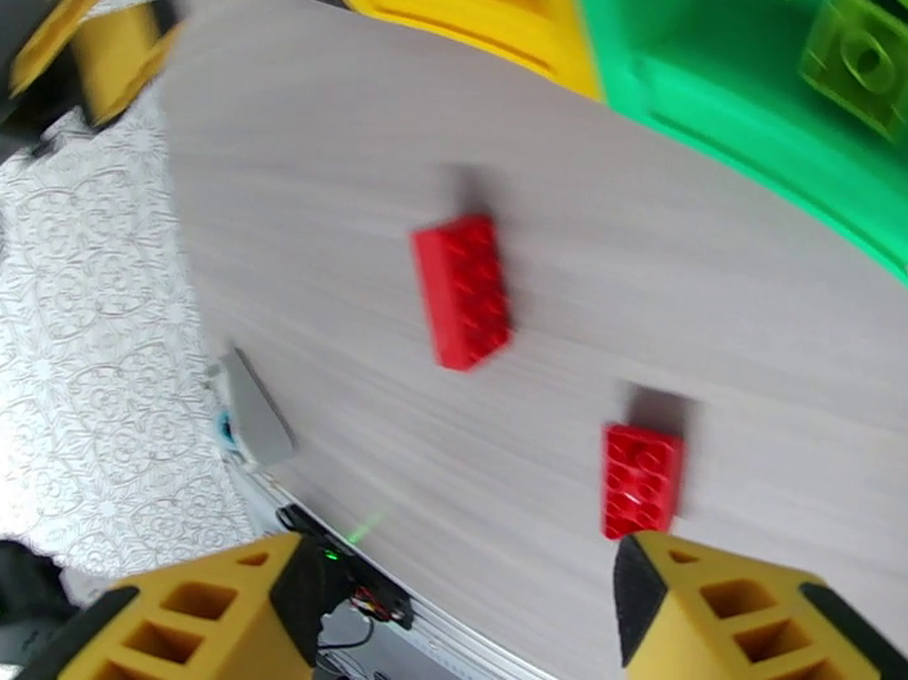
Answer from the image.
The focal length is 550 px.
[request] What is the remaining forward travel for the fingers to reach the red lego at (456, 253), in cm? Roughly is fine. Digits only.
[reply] 15
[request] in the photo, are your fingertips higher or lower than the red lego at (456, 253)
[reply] lower
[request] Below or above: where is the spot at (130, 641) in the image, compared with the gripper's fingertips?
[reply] below
